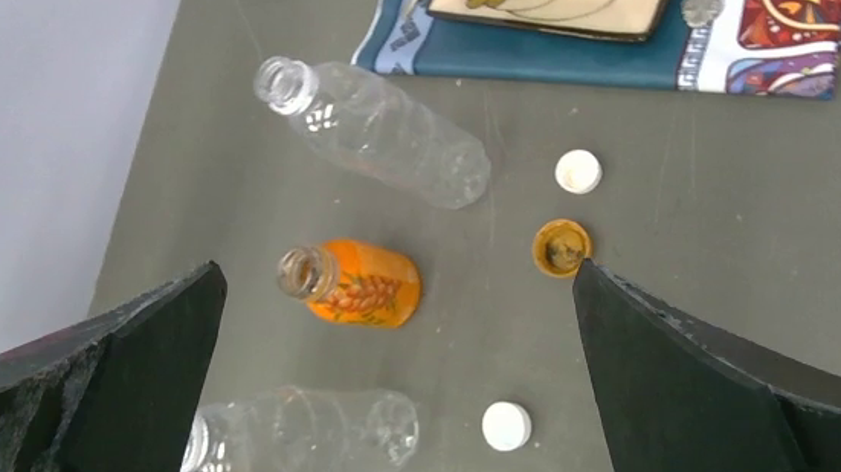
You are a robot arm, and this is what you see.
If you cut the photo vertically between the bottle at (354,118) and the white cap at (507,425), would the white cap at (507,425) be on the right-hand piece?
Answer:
yes
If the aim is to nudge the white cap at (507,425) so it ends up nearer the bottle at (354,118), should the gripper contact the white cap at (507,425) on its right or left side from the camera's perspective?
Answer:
right
